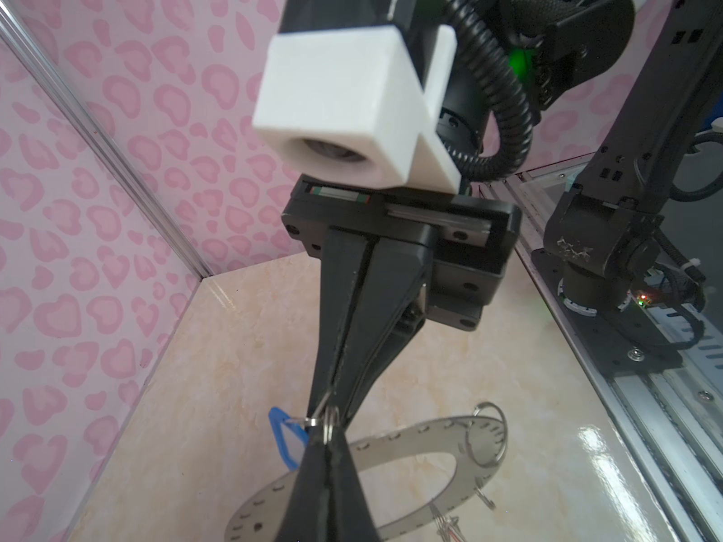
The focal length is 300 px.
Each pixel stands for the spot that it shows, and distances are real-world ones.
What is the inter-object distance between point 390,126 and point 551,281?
0.477 m

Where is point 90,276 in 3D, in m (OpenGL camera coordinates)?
(-0.518, -0.010, -0.519)

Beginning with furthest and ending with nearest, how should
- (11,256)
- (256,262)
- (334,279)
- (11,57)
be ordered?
(256,262), (11,57), (11,256), (334,279)

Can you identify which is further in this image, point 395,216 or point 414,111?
point 395,216

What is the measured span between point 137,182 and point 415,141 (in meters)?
0.780

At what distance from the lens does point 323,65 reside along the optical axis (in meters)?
0.061

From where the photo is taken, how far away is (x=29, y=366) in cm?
40.7

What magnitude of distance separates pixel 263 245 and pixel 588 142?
722 millimetres

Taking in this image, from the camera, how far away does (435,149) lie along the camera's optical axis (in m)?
0.092

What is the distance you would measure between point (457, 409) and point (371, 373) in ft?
0.946

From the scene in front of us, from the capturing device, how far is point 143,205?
653 mm

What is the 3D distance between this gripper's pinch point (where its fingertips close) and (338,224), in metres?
0.080

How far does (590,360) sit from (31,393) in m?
0.769

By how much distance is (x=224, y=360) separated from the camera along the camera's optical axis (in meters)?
0.545

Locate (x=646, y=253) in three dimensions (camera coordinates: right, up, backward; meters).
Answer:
(0.277, 0.016, -0.336)

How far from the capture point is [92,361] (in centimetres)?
49.5

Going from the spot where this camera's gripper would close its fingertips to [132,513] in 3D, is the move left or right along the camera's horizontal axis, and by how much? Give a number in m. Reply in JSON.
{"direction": "left", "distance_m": 0.310}

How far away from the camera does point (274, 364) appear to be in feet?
1.659

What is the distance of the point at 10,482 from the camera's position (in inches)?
14.30

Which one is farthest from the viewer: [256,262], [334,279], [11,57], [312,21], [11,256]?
[256,262]

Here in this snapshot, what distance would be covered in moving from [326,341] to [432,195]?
71mm

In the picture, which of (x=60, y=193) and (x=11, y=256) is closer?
(x=11, y=256)

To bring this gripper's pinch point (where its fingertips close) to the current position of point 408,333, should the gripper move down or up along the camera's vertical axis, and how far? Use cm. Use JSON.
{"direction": "up", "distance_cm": 2.1}

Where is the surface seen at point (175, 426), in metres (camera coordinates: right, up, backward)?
(-0.312, -0.243, -0.472)

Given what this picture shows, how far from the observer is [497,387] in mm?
391

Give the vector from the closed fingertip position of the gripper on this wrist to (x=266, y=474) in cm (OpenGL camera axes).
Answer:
(-11.2, -19.8, -29.1)
